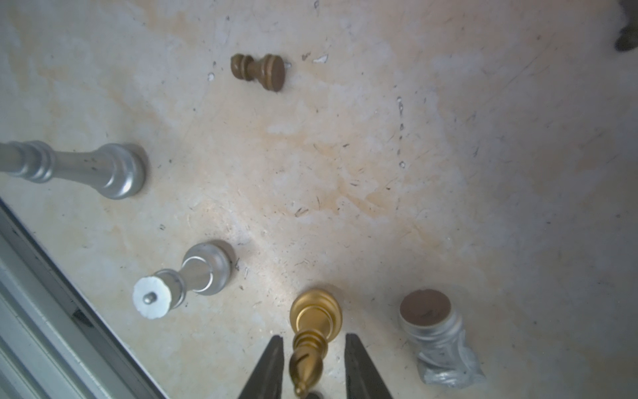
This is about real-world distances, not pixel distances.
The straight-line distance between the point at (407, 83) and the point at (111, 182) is 169 mm.
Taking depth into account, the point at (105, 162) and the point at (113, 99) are 44 mm apart.
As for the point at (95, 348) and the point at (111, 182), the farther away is the point at (95, 348).
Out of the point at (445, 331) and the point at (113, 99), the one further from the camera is the point at (113, 99).
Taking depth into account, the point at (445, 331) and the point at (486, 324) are 41 mm apart.
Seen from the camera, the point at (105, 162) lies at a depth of 122 mm.
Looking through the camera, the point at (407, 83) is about 117 mm away.
